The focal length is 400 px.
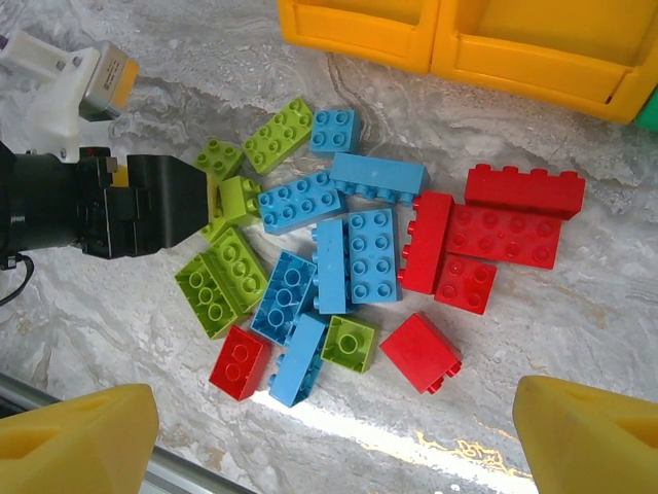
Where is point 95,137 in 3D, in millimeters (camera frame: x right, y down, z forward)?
(-243, -114, 411)

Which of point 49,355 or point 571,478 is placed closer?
point 571,478

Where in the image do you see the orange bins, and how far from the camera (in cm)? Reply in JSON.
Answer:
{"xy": [463, 36], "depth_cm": 24.0}

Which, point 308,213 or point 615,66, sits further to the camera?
point 308,213

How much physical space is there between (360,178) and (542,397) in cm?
20.7

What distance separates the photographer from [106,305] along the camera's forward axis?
0.383m

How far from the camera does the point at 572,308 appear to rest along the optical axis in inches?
9.70

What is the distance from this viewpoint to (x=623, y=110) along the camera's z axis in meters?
0.217

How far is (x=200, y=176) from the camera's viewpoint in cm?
27.9

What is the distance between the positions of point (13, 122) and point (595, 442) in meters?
0.598

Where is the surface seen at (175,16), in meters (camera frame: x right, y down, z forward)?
(-0.152, -0.225, 0.388)

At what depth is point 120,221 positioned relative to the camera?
0.773 feet

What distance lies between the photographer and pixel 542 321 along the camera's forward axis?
25.1 centimetres

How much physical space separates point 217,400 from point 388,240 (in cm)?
19.4

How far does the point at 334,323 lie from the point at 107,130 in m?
0.315

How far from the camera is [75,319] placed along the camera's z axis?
396 mm

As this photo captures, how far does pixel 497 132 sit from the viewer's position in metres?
0.272
